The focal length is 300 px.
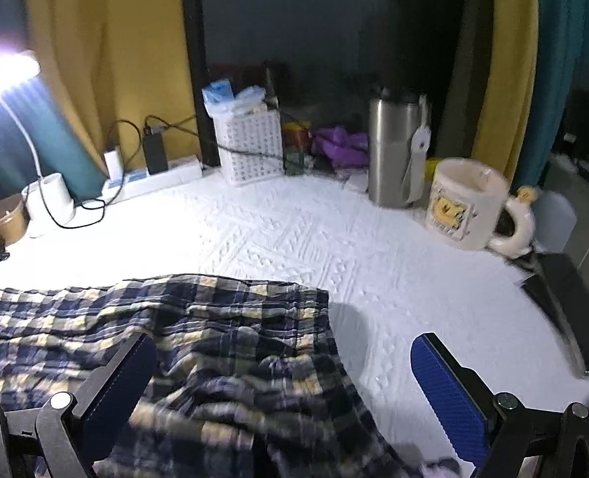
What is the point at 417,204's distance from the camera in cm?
41.1

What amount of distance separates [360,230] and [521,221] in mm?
204

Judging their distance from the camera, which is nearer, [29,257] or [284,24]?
[29,257]

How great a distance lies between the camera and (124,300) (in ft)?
0.829

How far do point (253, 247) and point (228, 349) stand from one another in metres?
0.168

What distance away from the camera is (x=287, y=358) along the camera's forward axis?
0.196m

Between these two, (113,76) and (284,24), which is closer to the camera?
(113,76)

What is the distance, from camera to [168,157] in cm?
52.2

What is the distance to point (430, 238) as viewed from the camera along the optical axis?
0.354 m

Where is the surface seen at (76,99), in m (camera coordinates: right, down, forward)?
(-0.362, -0.240, 0.371)

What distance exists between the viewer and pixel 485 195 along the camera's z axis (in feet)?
0.941

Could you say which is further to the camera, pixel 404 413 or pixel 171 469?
pixel 404 413

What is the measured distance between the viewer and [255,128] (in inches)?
17.54

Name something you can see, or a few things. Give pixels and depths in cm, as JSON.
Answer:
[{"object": "steel flask", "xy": [393, 149], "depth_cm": 35.6}, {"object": "cream mug", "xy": [469, 203], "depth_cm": 29.8}, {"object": "plaid cloth", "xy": [139, 325], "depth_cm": 22.3}]

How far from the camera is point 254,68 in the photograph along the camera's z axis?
0.513 meters

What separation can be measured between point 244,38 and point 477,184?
1.547 ft

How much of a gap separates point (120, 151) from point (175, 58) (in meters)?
0.203

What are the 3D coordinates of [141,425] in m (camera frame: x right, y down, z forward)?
(-0.085, 0.104, 0.130)
